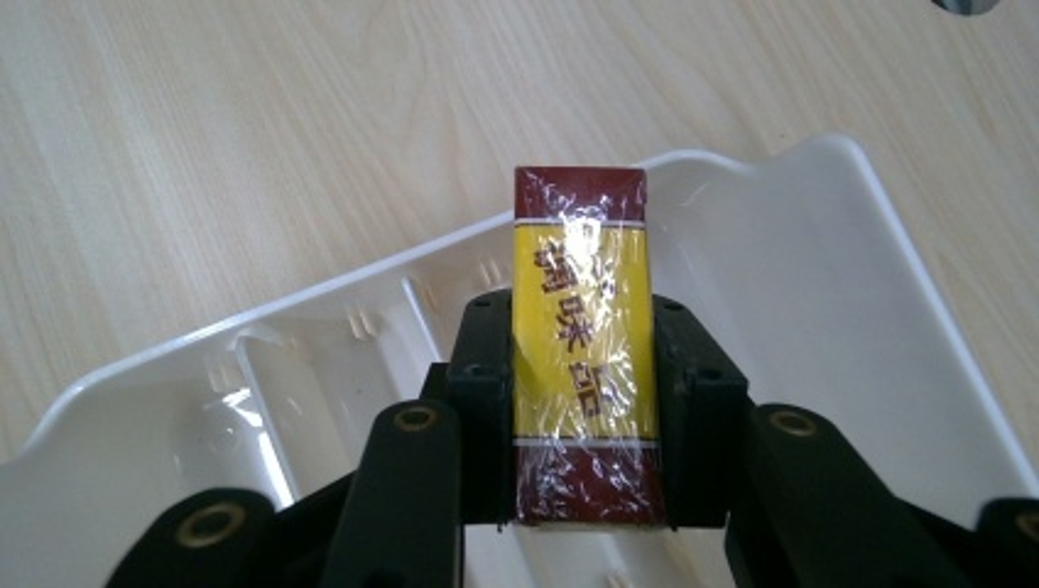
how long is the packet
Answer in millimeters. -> 58
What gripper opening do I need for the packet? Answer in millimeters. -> 22
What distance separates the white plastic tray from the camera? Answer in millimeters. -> 194
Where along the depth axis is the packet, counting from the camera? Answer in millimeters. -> 80
